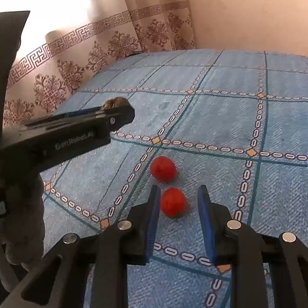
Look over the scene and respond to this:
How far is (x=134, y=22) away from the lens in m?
0.589

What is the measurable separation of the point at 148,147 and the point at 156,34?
0.733 m

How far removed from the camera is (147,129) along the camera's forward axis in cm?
26.8

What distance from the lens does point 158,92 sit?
0.335 meters

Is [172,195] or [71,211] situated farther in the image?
[71,211]

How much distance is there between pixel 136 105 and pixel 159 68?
6.24 inches

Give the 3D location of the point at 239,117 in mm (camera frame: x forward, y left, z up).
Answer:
(230, -119, 51)

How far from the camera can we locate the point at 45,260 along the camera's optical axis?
55mm

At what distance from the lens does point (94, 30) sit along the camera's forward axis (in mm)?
509

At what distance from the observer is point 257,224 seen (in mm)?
132

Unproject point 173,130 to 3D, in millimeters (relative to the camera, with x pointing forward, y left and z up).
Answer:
(251, -28, 32)

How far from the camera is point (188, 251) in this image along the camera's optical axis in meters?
0.139

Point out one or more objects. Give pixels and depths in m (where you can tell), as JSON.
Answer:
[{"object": "bedspread", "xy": [238, 117], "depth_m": 0.230}, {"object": "brown fruit", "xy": [115, 103]}]

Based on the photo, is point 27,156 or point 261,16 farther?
point 261,16

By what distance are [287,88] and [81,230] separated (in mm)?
375

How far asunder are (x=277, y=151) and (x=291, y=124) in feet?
0.180

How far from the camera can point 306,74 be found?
0.816ft

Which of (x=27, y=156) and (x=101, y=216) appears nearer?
(x=27, y=156)
